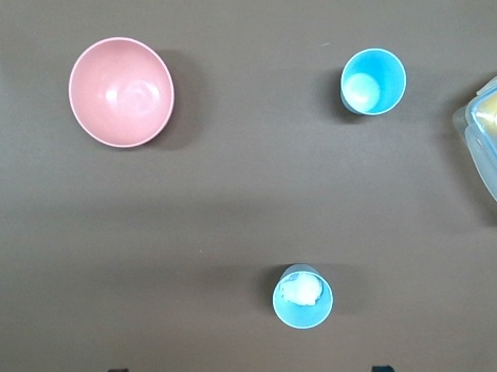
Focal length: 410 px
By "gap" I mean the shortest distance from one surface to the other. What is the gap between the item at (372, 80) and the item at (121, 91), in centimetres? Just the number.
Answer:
21.8
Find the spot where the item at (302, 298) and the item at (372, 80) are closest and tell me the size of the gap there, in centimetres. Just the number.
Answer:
20.5
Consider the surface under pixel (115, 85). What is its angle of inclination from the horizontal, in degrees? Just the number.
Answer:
23
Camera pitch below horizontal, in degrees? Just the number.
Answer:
84
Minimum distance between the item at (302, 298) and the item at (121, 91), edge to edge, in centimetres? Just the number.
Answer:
25.0
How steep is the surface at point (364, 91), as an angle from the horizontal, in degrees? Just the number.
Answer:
6
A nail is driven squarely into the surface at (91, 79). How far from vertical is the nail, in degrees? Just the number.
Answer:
44
